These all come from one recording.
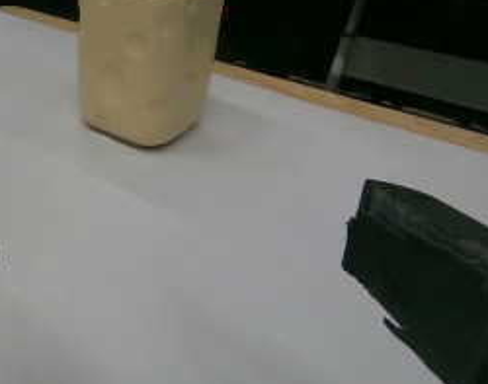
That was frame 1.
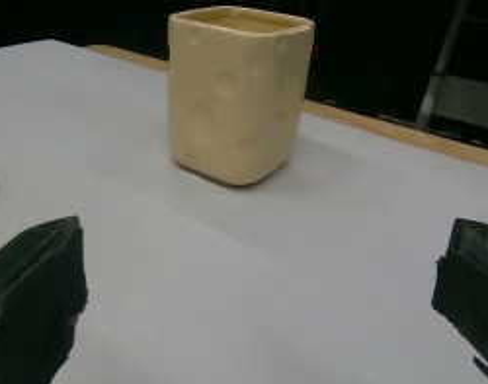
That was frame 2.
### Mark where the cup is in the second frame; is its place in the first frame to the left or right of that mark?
left

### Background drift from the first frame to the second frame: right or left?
right

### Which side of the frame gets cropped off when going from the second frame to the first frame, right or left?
left

